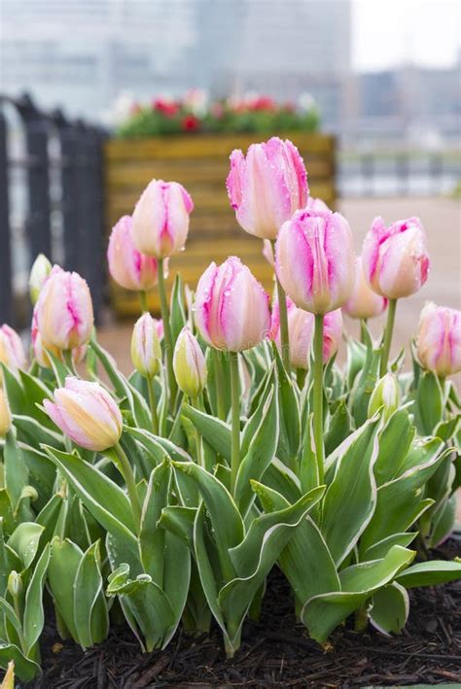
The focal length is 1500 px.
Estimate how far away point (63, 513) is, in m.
1.115
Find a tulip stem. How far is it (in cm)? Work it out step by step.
Location: (319, 397)
Opposite edges: (317, 314), (319, 483)
Apparent size = sqrt((319 - 317)^2 + (483 - 314)^2) = 169 px
Actual size: about 11.7 cm
Distance = focal length * actual size / apparent size = 1500 * 11.7 / 169 = 103.8 cm
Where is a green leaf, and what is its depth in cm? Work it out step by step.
Location: (350, 493)
Opposite edges: (336, 565), (372, 419)
Apparent size = sqrt((372 - 336)^2 + (565 - 419)^2) = 150 px
Actual size: about 10.6 cm
Distance = focal length * actual size / apparent size = 1500 * 10.6 / 150 = 106.0 cm
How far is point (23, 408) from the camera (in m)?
1.233
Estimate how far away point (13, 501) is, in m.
1.156
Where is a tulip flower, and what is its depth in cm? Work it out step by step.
Location: (395, 266)
Opposite edges: (381, 375), (399, 222)
Apparent size = sqrt((399 - 381)^2 + (375 - 222)^2) = 154 px
Actual size: about 11.3 cm
Distance = focal length * actual size / apparent size = 1500 * 11.3 / 154 = 110.1 cm
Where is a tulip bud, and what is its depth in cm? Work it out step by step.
Location: (316, 260)
Opposite edges: (311, 211), (321, 313)
Apparent size = sqrt((321 - 311)^2 + (313 - 211)^2) = 102 px
Actual size: about 6.6 cm
Distance = focal length * actual size / apparent size = 1500 * 6.6 / 102 = 97.1 cm
